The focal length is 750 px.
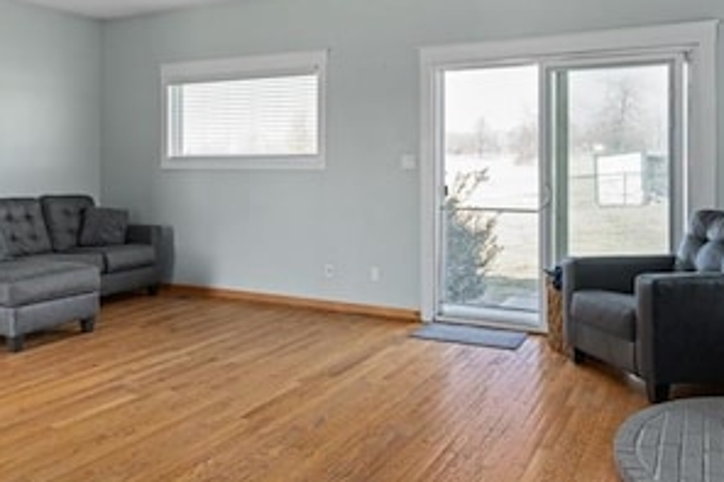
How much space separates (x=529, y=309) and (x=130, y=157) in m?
4.03

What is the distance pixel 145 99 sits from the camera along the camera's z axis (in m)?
7.04

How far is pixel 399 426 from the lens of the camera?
3.65m

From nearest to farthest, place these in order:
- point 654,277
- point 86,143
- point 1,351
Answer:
point 654,277 → point 1,351 → point 86,143

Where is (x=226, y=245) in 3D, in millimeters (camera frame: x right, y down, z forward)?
(-1258, 28, 6758)

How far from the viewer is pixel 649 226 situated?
522cm

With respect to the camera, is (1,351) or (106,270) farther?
(106,270)

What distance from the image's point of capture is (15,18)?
6215 millimetres

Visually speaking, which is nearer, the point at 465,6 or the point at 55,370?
the point at 55,370

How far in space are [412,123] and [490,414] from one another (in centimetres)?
268

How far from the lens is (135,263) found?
6.45m

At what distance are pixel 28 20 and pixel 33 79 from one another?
1.75ft

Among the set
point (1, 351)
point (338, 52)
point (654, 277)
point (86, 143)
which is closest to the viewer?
point (654, 277)

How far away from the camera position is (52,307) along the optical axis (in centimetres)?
502

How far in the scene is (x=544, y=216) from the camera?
5490 mm

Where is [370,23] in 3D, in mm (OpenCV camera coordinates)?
(57, -1777, 5925)

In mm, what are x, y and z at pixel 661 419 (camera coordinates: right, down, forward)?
(1334, 785, 3643)

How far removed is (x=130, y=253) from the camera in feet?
21.0

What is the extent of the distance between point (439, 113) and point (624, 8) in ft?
4.86

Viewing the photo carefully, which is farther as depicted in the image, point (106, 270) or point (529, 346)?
point (106, 270)

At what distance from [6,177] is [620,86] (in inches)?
198

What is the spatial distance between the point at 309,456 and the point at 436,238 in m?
2.85

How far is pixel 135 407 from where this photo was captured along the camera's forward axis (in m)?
3.78
